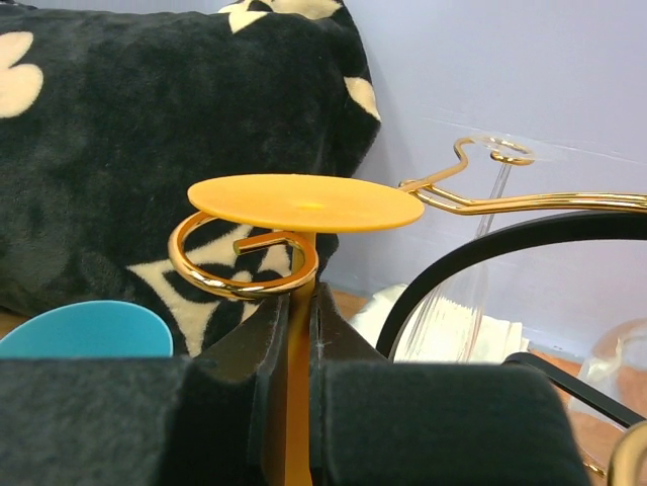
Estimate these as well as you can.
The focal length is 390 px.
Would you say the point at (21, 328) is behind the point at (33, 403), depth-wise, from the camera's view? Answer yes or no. yes
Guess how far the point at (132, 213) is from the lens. 11.3 inches
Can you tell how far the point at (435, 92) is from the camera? 17.1 inches
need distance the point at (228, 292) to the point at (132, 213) 8.4 inches
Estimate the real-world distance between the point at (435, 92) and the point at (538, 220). 12.5 inches
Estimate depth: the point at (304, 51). 13.8 inches
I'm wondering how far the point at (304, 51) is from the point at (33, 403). 14.5 inches
